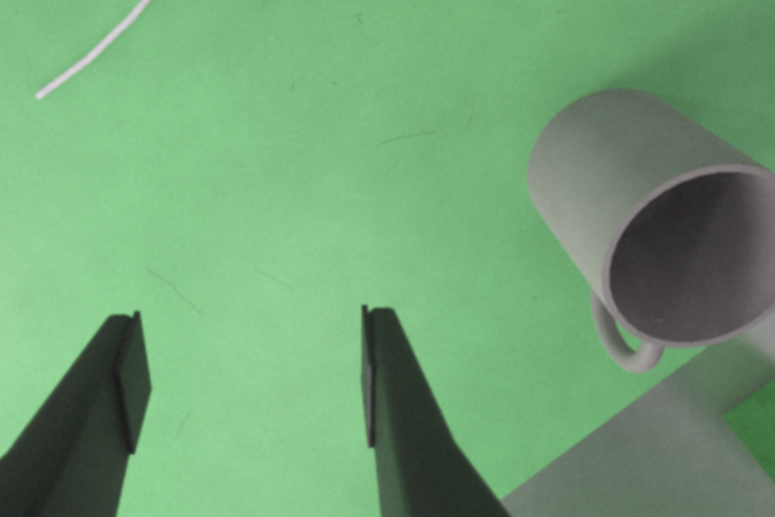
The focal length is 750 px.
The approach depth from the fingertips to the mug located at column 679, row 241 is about 8.6 inches.
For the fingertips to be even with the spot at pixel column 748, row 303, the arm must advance 6.3 inches.
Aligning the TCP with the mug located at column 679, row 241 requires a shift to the right.
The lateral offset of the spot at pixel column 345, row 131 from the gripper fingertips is 1.1 inches to the right.
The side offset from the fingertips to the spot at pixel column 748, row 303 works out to 7.7 inches to the right.
